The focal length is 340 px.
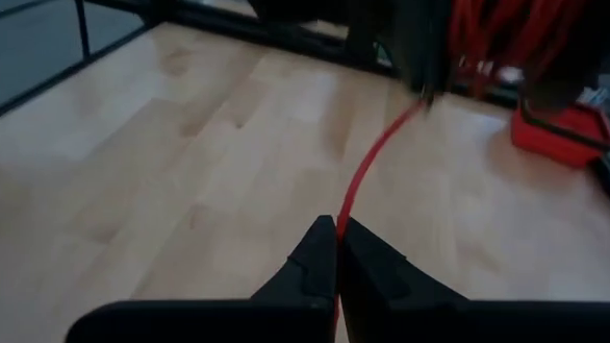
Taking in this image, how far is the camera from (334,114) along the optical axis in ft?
1.530

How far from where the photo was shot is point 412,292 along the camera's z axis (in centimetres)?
5.8

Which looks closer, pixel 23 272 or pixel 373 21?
pixel 373 21

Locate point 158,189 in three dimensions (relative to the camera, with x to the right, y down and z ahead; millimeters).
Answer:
(-142, 17, 325)

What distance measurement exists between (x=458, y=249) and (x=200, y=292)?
0.241 m

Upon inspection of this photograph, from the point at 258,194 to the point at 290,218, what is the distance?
0.140 feet

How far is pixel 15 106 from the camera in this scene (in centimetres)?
37.6

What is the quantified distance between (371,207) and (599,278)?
23.1 cm

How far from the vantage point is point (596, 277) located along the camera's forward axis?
12.89 inches

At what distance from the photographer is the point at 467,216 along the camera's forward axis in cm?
36.3

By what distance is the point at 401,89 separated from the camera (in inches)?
21.57

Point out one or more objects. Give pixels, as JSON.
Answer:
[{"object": "single red strand", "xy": [344, 222]}]

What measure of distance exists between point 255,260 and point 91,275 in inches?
4.92

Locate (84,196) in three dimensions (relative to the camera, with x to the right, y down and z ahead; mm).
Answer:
(-201, 23, 304)

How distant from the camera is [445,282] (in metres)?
0.298

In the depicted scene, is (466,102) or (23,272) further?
(466,102)

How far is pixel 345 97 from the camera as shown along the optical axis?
50.3 cm

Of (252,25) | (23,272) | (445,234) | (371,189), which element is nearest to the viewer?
(23,272)
